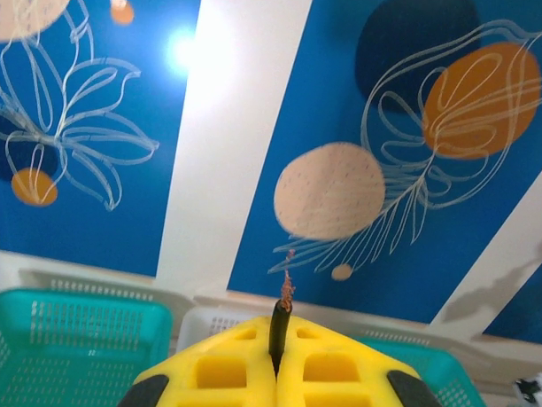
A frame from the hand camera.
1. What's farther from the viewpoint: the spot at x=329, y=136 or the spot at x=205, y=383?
spot at x=329, y=136
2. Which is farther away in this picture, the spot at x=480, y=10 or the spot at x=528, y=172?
spot at x=528, y=172
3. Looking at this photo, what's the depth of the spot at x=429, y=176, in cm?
52.6
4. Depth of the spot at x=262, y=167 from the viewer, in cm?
50.6
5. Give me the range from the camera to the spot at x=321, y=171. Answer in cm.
51.4
